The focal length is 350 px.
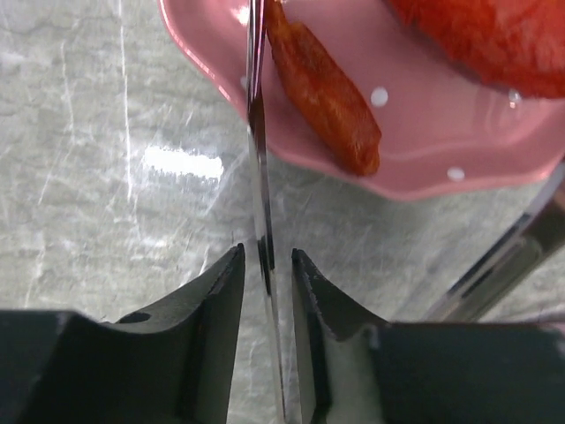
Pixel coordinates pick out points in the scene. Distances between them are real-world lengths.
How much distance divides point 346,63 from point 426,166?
0.050 m

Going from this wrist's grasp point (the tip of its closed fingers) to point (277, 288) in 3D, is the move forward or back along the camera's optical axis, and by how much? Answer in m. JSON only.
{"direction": "forward", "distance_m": 0.027}

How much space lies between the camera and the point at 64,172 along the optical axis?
0.492 feet

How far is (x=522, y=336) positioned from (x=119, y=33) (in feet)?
0.487

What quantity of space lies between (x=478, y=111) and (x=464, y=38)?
39 mm

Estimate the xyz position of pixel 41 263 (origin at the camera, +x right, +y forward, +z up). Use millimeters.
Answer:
(-119, 170, -25)

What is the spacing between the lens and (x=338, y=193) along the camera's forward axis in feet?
0.508

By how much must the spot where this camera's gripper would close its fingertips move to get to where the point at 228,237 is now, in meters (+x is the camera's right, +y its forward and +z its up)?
(-0.019, 0.015, 0.007)

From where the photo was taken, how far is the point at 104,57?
0.130 metres

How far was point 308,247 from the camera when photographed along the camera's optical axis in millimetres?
167

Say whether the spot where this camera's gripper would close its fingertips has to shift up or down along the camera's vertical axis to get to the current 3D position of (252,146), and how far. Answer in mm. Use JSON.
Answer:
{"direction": "up", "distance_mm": 46}

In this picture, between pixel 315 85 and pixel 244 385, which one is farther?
pixel 244 385

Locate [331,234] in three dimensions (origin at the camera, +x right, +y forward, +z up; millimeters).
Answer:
(24, 164, -10)

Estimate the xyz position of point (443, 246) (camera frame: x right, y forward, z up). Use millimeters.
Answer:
(79, 167, -15)

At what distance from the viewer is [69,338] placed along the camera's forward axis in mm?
34

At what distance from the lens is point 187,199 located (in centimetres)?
15.6

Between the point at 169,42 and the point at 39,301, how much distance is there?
0.488ft

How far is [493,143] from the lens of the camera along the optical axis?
0.134m

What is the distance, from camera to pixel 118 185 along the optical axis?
6.00 inches

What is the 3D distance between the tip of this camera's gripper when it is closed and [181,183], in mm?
49

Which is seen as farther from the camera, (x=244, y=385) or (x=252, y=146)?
(x=244, y=385)

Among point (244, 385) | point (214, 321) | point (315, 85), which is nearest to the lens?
point (214, 321)

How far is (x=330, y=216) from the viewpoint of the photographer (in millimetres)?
160

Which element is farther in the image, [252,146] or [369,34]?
[252,146]

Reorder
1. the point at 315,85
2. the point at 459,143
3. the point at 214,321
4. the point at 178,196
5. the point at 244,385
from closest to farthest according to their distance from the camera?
the point at 214,321 → the point at 315,85 → the point at 459,143 → the point at 178,196 → the point at 244,385

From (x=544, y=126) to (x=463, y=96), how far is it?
34mm

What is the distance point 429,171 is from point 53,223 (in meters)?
0.167
